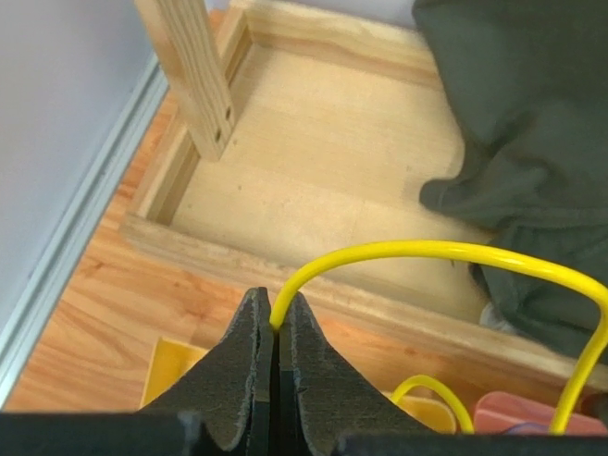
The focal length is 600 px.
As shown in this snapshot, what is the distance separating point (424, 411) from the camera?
38.6 cm

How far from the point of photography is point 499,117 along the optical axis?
44.3 cm

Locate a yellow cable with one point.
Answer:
(459, 253)

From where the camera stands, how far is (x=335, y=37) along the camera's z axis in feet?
1.683

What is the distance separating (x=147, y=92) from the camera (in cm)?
56.6

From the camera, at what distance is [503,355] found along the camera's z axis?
15.54 inches

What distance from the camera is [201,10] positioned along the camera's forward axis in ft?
1.267

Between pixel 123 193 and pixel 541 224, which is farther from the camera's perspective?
pixel 123 193

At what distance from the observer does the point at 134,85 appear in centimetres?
57.3

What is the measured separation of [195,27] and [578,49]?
0.796ft

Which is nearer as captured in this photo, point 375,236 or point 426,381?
point 426,381

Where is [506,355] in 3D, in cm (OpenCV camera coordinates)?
(13.1, 8.3, 39.4)

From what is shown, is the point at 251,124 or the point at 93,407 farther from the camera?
the point at 251,124

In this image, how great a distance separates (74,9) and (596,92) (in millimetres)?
379

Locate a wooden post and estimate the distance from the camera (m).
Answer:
(167,6), 0.346 m

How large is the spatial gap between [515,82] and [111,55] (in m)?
0.339

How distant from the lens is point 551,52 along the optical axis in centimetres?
39.8

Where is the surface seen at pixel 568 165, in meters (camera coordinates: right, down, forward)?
(0.161, -0.038, 0.373)

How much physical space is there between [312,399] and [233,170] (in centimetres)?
43.3
